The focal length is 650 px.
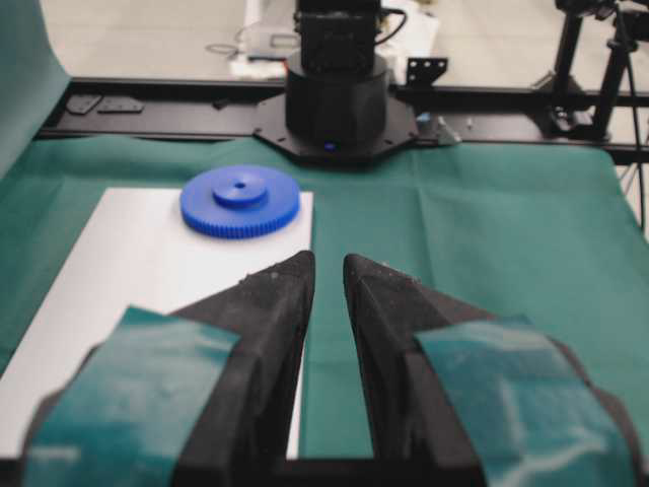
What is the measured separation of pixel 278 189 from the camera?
2.071ft

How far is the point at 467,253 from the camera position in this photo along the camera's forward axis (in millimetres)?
572

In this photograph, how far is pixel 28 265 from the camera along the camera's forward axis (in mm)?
546

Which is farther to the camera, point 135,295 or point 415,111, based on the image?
point 415,111

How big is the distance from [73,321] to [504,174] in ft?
1.493

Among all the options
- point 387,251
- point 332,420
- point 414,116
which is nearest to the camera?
point 332,420

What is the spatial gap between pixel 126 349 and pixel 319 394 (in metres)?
0.364

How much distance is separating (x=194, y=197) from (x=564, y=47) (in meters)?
0.536

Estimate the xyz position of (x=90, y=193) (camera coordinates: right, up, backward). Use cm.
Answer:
(-22.4, 4.6, -65.0)

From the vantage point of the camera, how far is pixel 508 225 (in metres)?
0.613

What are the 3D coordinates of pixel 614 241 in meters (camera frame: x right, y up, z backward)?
(0.277, -0.003, -0.593)

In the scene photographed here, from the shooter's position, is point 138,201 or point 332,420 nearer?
point 332,420

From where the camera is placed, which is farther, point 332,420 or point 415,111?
point 415,111

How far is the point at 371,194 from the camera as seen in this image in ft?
2.153

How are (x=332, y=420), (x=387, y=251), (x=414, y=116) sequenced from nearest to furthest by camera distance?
1. (x=332, y=420)
2. (x=387, y=251)
3. (x=414, y=116)

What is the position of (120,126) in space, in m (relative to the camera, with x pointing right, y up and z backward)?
(-0.236, 0.138, -0.790)

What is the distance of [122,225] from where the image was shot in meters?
0.599

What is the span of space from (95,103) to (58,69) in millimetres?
67

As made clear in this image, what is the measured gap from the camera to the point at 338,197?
0.649 m

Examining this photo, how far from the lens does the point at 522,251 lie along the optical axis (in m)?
0.578

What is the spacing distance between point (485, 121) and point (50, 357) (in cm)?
59.1

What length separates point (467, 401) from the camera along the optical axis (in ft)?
0.233

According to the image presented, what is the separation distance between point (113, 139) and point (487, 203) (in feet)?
1.354
